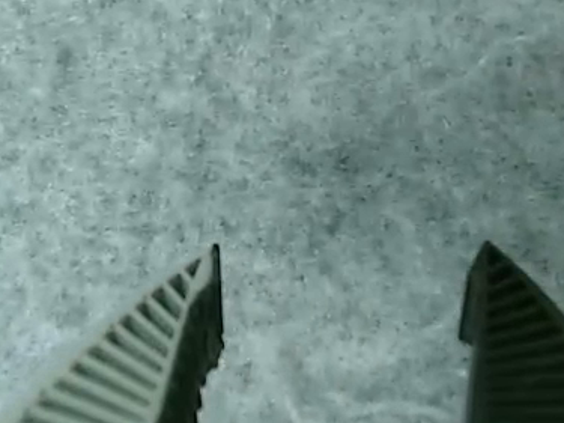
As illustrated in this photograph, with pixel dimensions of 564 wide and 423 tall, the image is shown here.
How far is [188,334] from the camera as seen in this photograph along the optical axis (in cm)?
10.7

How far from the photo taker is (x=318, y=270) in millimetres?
171

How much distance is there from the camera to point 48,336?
0.571 ft

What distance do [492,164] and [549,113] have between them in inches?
0.73

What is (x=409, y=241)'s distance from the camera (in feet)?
0.559

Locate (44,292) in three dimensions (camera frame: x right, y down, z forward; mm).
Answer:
(-59, 20, 172)

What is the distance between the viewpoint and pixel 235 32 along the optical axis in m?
0.160

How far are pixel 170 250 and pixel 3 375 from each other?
53 millimetres

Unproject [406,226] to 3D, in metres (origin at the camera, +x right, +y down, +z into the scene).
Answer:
(0.031, 0.004, 0.170)

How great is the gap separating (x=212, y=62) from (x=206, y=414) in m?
0.088

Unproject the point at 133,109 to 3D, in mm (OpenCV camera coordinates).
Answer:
(-36, -25, 164)

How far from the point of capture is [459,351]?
0.175 m

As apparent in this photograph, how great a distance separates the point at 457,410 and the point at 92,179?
4.31 inches

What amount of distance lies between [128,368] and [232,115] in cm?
8.1

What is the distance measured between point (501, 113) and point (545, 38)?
21mm

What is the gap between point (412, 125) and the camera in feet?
0.542

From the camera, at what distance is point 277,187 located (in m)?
0.168

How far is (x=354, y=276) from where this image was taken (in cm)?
17.2
